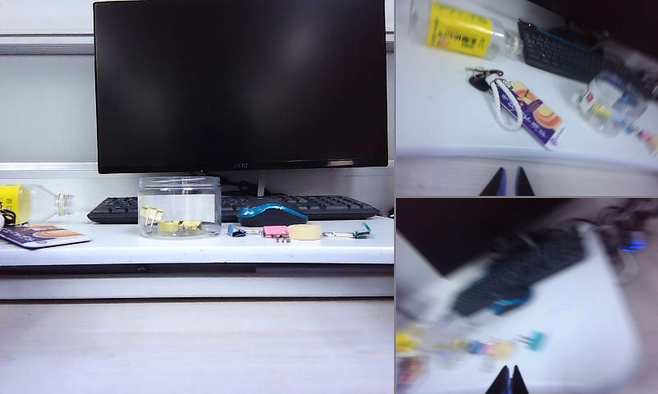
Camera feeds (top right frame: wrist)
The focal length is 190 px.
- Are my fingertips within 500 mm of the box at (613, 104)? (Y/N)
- Y
